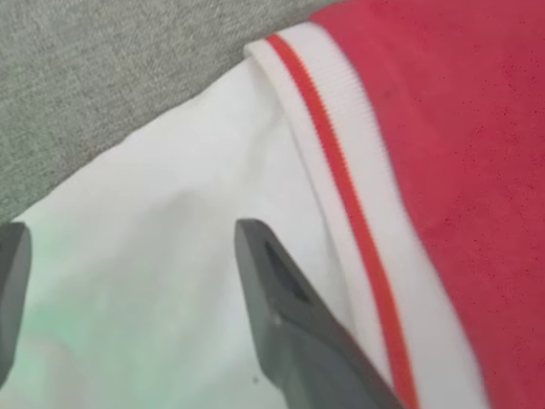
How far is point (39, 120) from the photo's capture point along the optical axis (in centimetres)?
12.3

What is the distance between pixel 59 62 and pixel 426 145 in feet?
0.31

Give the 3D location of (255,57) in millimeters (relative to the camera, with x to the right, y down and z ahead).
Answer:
(-5, -39, 138)

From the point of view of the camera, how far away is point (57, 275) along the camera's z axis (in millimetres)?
115

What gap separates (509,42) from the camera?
5.72 inches

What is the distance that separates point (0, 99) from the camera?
122 millimetres

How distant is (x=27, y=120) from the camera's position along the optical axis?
123 millimetres

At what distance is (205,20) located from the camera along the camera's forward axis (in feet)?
0.46

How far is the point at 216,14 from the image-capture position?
5.52 inches

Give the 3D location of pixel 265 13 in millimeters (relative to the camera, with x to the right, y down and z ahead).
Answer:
(-2, -53, 144)

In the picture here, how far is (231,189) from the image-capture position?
128mm

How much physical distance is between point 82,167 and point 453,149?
91mm

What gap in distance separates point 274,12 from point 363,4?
2.3 cm

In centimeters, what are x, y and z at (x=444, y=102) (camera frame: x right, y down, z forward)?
(4.2, -2.6, 14.0)

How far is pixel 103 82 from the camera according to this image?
0.13m

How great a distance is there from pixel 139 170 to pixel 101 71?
3.0 centimetres
